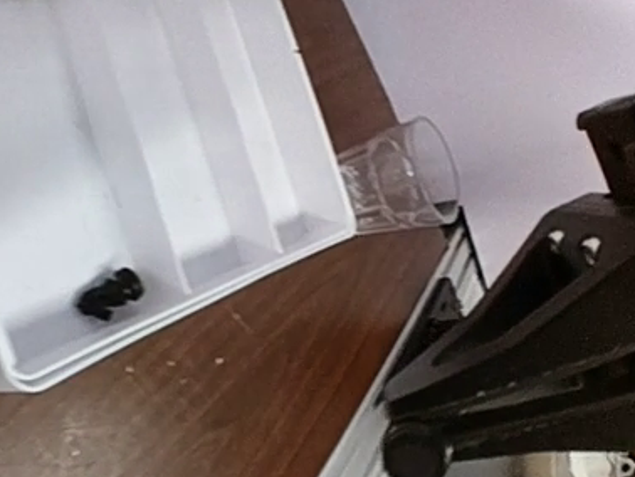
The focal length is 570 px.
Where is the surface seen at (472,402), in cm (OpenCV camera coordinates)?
(3.6, 3.7, 12.4)

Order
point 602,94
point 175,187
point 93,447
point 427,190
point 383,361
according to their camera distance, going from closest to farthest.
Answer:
point 93,447 < point 175,187 < point 427,190 < point 383,361 < point 602,94

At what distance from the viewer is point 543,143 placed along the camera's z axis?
60.4 cm

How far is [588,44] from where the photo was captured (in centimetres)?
53.0

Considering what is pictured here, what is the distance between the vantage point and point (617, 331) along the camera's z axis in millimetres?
108

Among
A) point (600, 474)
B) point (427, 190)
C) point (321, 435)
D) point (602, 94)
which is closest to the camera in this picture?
point (321, 435)

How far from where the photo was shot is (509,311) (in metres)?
0.15

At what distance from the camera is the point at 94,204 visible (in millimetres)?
266

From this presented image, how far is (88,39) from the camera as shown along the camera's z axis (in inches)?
10.28

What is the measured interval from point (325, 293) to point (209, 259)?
0.12 meters

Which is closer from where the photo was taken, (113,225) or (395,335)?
(113,225)

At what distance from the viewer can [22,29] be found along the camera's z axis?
9.76 inches

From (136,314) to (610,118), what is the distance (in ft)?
0.70

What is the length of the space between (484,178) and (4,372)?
1.907ft

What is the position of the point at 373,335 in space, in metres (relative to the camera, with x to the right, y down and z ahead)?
(0.048, 0.081, 0.472)

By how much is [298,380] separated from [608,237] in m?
0.29

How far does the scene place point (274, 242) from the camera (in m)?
0.33

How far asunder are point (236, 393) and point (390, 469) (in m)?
0.22

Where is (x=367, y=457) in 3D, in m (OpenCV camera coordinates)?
(0.042, 0.172, 0.425)

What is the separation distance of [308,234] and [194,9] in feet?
0.56

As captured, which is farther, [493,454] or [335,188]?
[335,188]

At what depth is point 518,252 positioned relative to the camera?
157mm

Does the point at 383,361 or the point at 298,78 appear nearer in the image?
the point at 298,78
